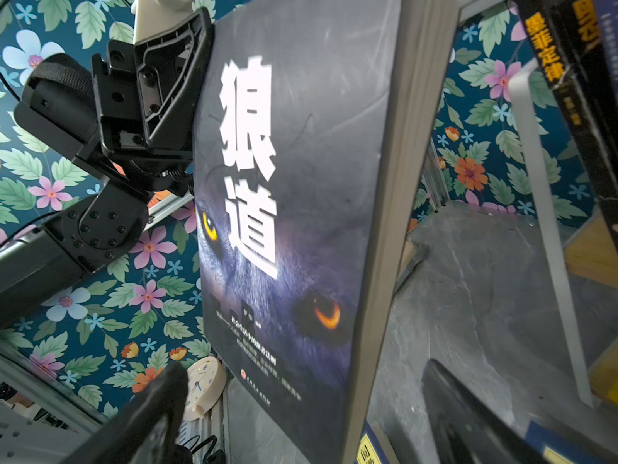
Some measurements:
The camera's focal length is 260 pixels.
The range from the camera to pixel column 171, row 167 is 0.222 meters.
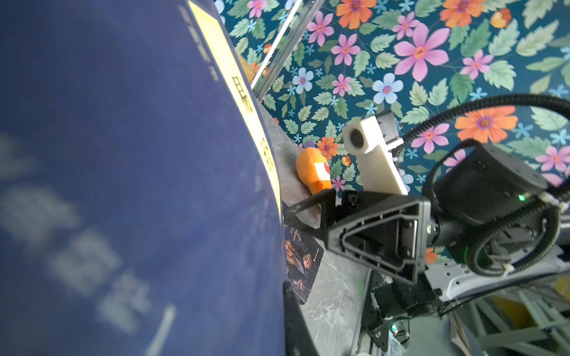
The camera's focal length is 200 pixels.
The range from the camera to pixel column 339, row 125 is 0.764 meters.
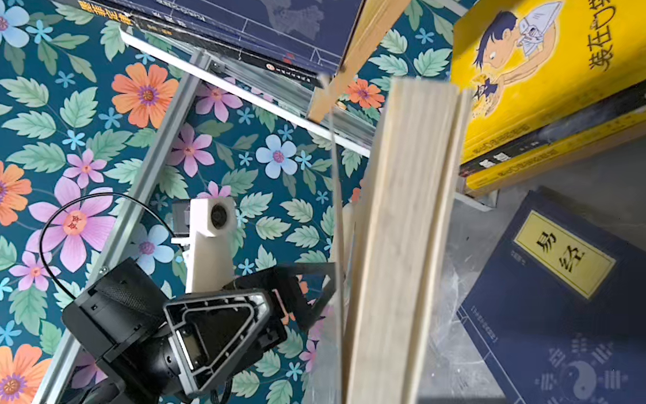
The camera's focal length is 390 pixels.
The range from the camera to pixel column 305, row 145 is 0.877 meters.
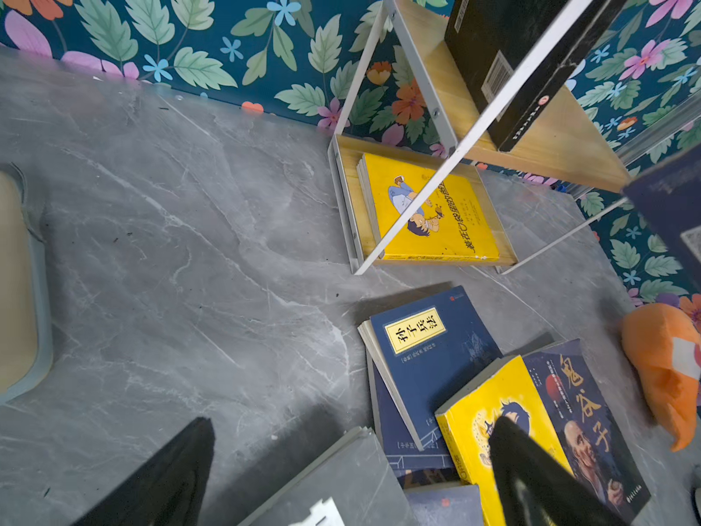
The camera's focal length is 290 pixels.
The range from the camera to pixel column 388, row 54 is 0.441 meters.
